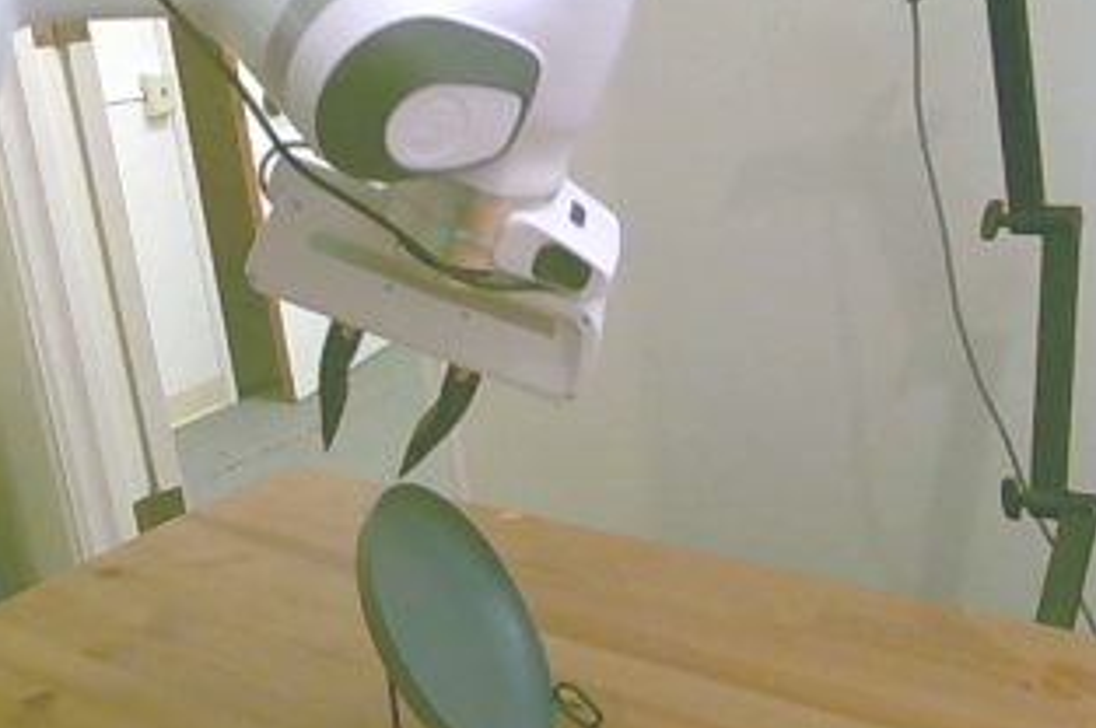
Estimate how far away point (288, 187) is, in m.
0.725
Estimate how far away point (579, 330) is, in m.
0.739
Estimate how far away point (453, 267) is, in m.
0.719
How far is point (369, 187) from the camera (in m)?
0.731
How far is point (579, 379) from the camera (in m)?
0.757
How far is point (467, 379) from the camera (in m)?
0.779
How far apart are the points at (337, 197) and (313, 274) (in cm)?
5.0
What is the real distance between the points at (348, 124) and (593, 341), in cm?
21.4
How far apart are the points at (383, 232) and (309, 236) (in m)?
0.041
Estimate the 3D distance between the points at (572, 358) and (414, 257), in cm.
10.5
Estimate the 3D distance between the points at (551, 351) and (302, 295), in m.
0.140
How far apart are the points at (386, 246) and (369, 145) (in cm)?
14.7
